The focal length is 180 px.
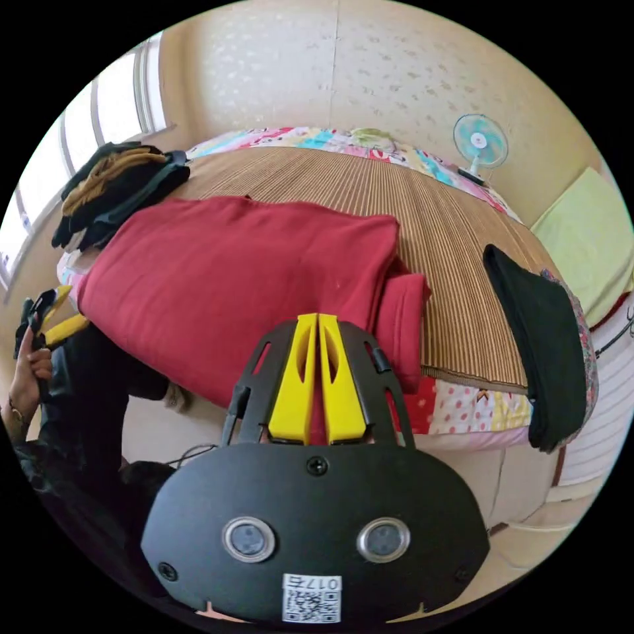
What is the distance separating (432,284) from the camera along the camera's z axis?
26.2 cm

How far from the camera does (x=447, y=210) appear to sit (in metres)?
0.423

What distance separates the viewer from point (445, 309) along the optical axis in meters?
0.243

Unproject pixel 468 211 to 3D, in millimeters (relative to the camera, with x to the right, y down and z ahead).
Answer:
(527, -390, 450)

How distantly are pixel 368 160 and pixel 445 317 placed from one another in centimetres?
77.2

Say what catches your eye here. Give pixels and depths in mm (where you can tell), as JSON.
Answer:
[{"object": "fan", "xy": [479, 141]}, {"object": "red long sleeve", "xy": [251, 277]}, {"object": "green cushion", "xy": [588, 237]}, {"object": "folded black garment", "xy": [539, 343]}, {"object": "striped mat", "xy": [422, 199], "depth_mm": 443}]

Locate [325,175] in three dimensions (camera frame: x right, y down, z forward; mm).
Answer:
(22, -445, 456)

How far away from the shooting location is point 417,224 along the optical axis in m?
0.350

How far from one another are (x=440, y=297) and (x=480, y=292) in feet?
0.394

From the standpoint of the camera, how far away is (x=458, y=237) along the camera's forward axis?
0.355 m

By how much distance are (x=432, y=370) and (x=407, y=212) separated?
0.384m

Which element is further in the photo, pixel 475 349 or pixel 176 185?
pixel 176 185

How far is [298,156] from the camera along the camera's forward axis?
1.845ft

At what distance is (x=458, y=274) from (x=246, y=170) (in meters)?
0.673

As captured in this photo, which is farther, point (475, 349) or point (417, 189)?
point (417, 189)

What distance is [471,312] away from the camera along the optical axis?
24.4cm

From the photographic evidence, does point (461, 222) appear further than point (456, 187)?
No

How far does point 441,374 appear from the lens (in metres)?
0.193
